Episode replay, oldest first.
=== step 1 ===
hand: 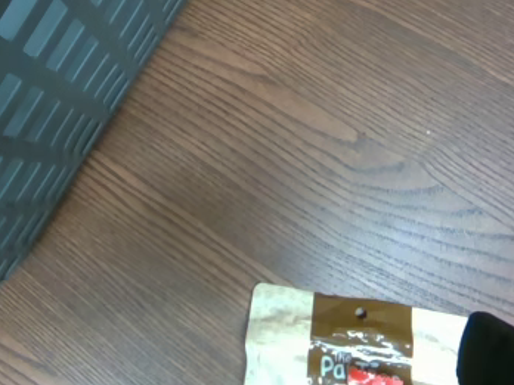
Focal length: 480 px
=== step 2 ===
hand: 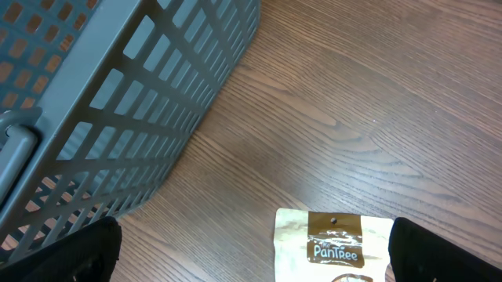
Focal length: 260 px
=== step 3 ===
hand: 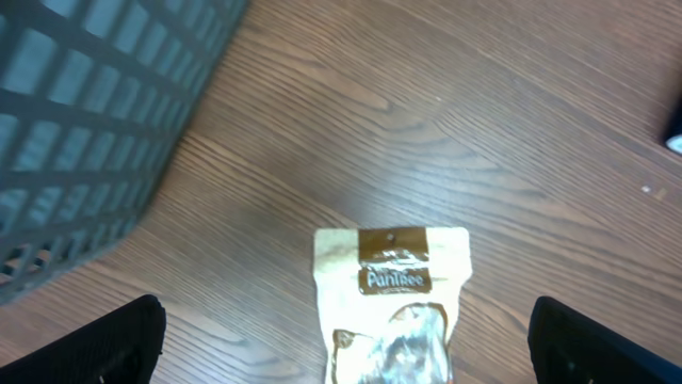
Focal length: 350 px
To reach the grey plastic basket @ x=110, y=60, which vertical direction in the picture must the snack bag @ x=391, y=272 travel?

up

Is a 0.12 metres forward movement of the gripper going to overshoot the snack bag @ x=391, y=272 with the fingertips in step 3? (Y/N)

N

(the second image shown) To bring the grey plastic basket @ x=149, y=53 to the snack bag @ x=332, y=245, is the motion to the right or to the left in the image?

right

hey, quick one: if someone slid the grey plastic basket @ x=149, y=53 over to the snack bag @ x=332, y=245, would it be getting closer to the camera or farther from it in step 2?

farther

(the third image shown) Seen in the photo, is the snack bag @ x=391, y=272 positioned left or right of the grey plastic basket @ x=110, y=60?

right

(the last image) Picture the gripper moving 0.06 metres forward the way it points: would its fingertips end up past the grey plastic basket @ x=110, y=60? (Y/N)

N

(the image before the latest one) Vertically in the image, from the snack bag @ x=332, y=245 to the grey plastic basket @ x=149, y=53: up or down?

up

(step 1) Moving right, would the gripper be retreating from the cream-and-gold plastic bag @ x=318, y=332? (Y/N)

N

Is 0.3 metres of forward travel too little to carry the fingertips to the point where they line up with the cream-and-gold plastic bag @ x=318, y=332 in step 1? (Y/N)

N

